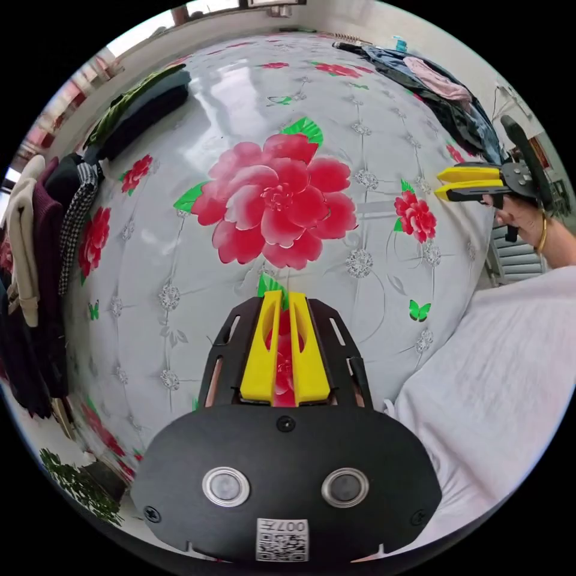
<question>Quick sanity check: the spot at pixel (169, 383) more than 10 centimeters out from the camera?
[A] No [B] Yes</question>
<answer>B</answer>
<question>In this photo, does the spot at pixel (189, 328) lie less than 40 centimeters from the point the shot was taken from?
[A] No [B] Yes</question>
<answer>B</answer>
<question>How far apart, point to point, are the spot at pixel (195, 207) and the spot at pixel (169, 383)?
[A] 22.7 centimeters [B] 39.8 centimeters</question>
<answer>A</answer>
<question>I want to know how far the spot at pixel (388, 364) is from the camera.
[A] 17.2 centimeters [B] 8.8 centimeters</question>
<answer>A</answer>
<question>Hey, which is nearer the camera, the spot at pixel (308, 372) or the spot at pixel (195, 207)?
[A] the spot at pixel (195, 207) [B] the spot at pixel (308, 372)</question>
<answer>B</answer>
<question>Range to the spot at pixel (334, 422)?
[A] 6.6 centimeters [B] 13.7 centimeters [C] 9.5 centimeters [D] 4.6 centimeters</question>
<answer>D</answer>
